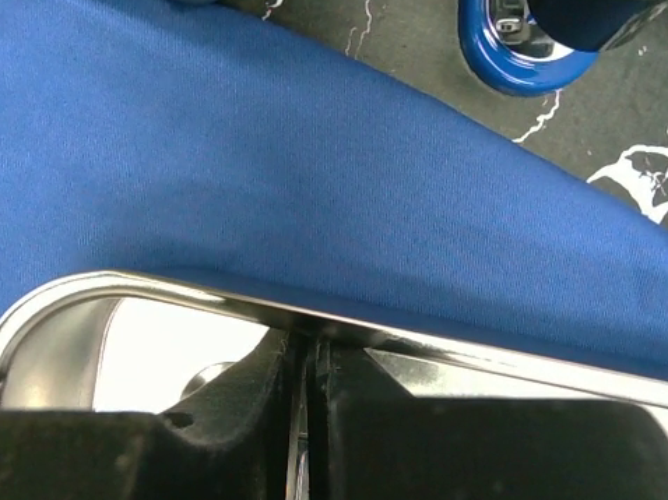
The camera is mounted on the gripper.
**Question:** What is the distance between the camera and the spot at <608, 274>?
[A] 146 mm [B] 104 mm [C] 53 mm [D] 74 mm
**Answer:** A

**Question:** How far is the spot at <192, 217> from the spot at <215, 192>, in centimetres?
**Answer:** 0.9 cm

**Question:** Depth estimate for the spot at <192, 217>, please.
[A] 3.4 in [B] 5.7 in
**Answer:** B

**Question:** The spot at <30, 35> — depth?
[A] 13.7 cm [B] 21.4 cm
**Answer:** A

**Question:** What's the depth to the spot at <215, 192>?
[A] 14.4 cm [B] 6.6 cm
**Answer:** A

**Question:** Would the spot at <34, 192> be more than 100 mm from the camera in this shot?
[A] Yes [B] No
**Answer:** A

